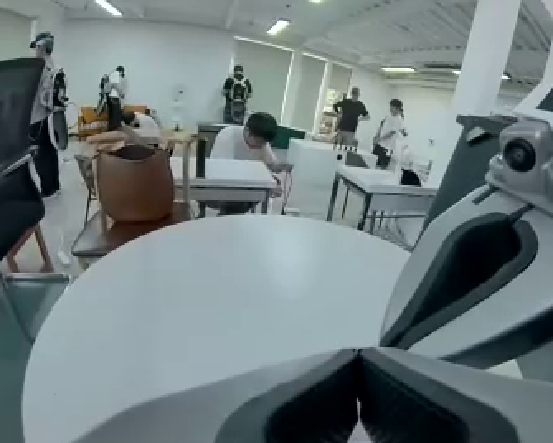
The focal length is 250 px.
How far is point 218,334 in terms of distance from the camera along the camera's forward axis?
233mm

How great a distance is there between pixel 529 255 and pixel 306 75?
5.855 metres

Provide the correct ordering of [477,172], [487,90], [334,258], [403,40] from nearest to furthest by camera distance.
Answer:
[334,258] < [477,172] < [487,90] < [403,40]

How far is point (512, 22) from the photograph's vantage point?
969 mm

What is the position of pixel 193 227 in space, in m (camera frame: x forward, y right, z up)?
(0.404, -0.130, -0.009)

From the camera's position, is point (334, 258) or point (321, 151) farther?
point (321, 151)

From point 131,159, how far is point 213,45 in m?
5.331

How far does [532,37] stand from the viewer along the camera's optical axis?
1.628 metres

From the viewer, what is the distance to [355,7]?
10.113ft

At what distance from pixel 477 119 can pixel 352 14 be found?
382.4 centimetres

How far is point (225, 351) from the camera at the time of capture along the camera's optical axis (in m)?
0.216

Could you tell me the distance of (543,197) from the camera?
0.232 ft

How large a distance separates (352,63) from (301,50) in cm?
112.5

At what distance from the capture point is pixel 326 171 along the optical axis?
154.83 inches

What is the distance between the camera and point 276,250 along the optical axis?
1.241 ft

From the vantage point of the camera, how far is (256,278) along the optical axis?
1.044ft

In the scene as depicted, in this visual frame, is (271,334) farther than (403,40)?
No

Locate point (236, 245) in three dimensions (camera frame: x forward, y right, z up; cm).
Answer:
(37.8, -5.9, -3.5)

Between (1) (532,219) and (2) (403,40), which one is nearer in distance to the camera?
(1) (532,219)

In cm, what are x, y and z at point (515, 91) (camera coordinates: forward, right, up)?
(295.3, 425.7, 257.0)

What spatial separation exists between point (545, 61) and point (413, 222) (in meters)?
3.453

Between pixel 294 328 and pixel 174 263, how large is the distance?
17.5cm

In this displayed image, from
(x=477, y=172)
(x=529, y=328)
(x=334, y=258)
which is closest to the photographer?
(x=529, y=328)
